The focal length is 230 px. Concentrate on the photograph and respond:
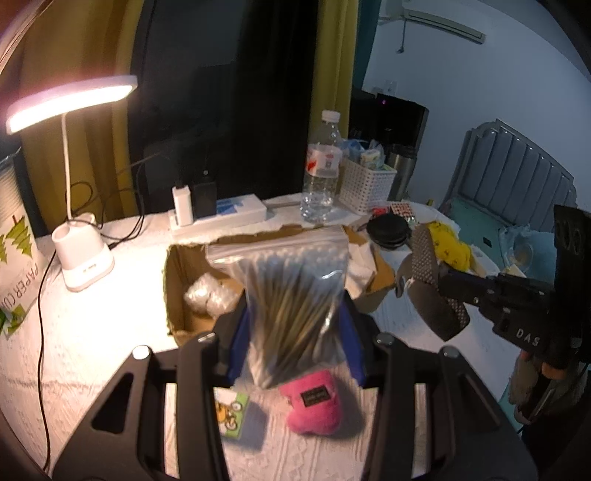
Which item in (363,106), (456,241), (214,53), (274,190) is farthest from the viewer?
(363,106)

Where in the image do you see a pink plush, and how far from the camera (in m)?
[314, 407], 0.161 m

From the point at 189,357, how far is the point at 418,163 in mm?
2247

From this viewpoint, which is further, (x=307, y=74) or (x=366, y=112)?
(x=366, y=112)

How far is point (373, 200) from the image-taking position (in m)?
0.51

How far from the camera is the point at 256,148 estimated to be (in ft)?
3.13

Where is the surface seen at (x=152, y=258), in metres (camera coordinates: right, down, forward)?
(-0.229, 0.031, 0.316)

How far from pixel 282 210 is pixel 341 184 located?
0.20m

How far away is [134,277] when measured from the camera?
27.7 cm

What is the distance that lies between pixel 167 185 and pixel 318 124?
67.9cm

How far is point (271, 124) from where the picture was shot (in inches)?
36.72

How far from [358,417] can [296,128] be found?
107.2cm

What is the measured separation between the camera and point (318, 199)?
17.22 inches

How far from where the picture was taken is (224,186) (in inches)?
37.00

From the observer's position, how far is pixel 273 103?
0.88 metres

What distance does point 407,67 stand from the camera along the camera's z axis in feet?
4.66

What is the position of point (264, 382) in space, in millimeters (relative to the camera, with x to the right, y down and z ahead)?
(-15, 72, 97)

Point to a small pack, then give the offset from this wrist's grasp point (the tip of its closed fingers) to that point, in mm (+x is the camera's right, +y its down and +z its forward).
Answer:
(233, 414), offset (-52, 118, 18)

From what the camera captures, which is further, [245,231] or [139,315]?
[245,231]
